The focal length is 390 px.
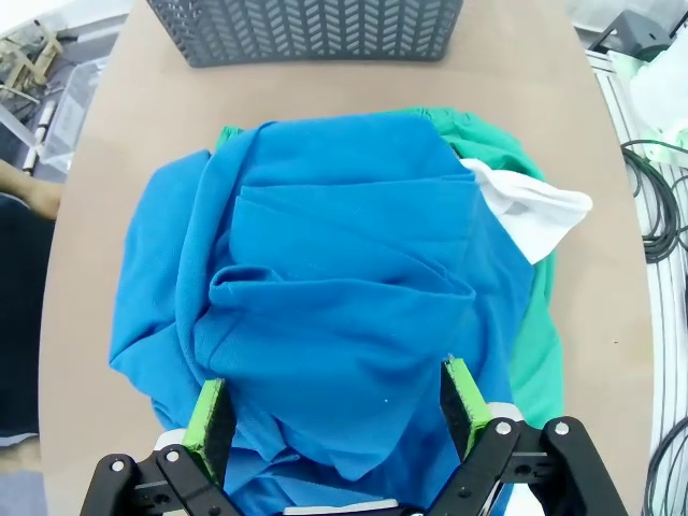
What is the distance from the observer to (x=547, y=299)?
0.258 metres

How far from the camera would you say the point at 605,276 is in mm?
296

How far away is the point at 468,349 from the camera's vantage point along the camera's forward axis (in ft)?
0.619

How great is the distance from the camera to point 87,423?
27.8cm

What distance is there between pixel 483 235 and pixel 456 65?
0.816 feet

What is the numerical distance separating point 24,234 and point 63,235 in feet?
0.476

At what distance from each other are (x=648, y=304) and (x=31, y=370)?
70.5cm

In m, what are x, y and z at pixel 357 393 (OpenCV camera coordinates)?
(0.005, 0.050, 0.143)

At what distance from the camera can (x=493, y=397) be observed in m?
0.181

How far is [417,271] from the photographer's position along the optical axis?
15.5cm

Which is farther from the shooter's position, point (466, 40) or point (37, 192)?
point (37, 192)

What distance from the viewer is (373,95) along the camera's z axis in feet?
1.135

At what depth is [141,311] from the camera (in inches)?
6.68

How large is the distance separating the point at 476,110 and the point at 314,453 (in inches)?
12.88

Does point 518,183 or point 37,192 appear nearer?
point 518,183

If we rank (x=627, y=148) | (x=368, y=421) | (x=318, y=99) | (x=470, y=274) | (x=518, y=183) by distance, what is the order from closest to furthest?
1. (x=368, y=421)
2. (x=470, y=274)
3. (x=518, y=183)
4. (x=318, y=99)
5. (x=627, y=148)

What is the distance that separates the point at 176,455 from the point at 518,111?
38.7 centimetres

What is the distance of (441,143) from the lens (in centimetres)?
17.3

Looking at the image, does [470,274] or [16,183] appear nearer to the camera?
[470,274]

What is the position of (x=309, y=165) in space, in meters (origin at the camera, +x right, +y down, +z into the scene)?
(-0.016, -0.044, 0.171)

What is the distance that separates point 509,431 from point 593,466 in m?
0.026

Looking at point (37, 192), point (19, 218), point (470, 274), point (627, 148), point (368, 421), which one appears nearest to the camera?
point (368, 421)

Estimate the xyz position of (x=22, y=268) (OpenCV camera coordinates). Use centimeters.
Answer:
(-40.7, 0.8, 37.1)
